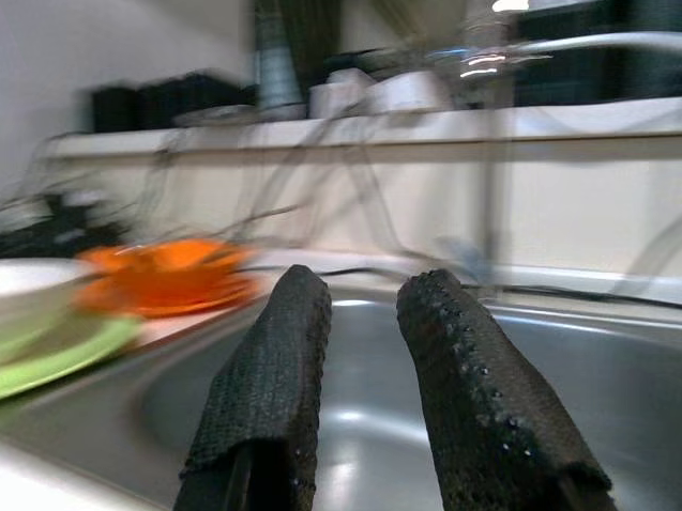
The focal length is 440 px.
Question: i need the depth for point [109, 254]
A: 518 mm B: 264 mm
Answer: A

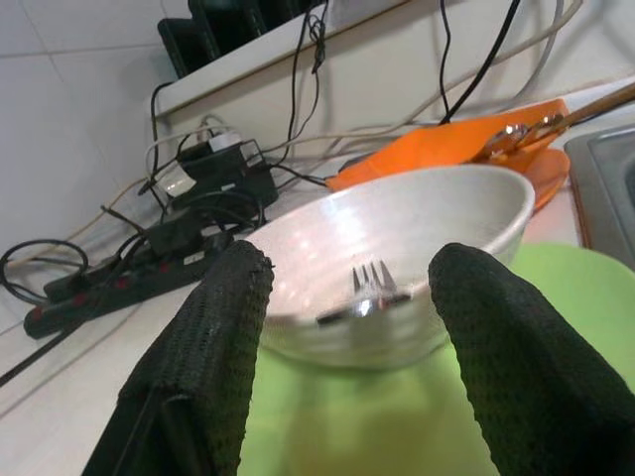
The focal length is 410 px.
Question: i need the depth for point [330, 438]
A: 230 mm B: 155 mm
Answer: B

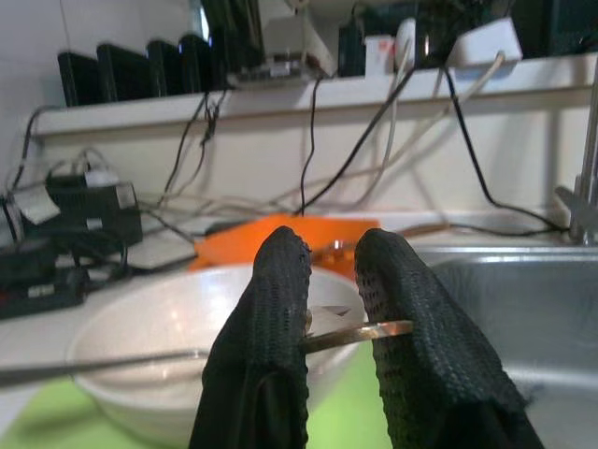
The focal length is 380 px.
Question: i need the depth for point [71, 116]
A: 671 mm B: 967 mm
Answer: A

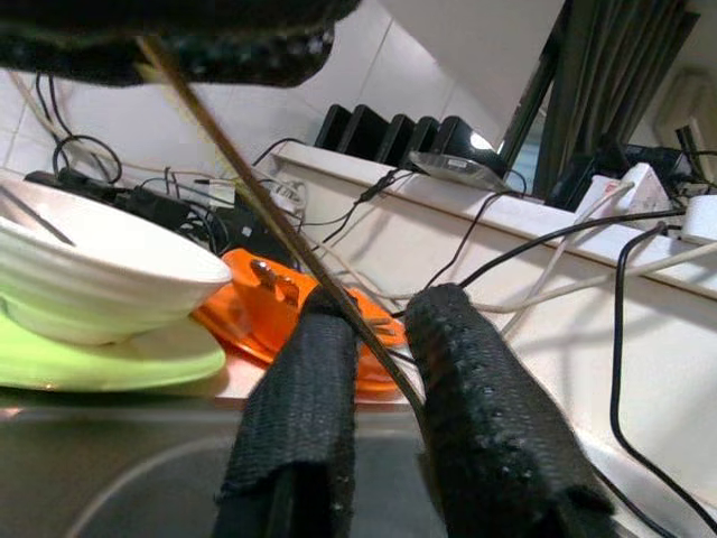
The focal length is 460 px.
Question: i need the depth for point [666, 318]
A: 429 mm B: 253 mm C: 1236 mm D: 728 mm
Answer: A

